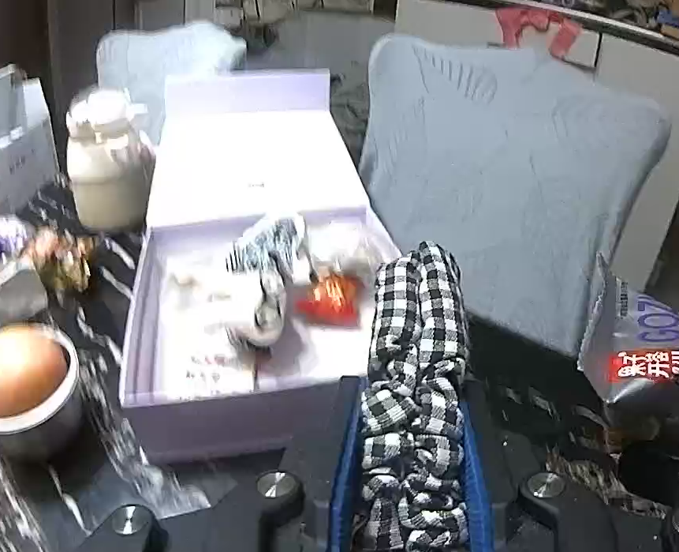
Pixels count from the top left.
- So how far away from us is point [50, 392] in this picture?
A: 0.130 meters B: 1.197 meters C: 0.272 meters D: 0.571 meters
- C
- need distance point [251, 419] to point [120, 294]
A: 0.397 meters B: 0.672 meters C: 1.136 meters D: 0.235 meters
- D
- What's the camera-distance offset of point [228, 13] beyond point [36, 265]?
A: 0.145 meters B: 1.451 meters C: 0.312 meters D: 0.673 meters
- B
